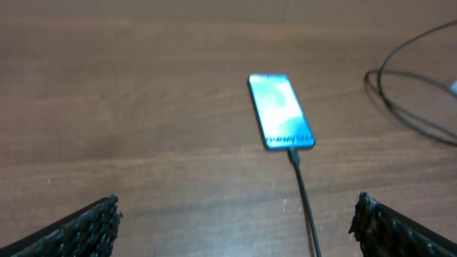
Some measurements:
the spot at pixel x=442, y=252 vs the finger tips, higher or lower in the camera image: lower
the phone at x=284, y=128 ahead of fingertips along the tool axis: 24.0 cm
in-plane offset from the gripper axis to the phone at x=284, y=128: 8.2 cm to the right, 7.9 cm down
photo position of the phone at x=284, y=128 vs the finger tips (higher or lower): higher
